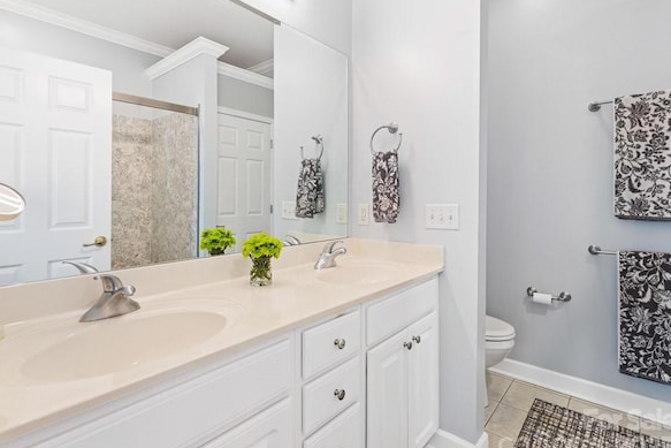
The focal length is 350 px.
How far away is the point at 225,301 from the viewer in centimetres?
110

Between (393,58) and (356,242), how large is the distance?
0.99 metres

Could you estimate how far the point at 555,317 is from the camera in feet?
7.18

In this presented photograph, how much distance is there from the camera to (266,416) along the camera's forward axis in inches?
33.1

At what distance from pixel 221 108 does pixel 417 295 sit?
1094 millimetres

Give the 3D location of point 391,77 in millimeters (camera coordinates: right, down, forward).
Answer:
(291, -756, 1833)

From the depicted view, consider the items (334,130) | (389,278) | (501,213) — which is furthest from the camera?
(501,213)

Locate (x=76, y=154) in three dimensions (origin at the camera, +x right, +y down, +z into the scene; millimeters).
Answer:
(-757, -202, 1026)

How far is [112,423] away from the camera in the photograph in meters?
0.58

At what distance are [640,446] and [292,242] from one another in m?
1.88

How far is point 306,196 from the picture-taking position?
71.1 inches

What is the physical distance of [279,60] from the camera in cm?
164

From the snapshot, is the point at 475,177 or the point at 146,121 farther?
the point at 475,177

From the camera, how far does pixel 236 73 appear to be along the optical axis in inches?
57.3

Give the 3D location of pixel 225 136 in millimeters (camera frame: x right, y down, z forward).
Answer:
(-441, -348, 1404)

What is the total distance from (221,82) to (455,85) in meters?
1.02

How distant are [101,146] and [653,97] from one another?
8.03 ft

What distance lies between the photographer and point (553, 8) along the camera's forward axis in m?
2.17

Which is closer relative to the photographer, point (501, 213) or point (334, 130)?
point (334, 130)

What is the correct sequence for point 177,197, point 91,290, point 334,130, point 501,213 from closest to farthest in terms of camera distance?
point 91,290, point 177,197, point 334,130, point 501,213

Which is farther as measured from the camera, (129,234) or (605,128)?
(605,128)

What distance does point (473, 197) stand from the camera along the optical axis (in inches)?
60.8

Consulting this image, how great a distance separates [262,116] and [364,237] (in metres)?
0.84
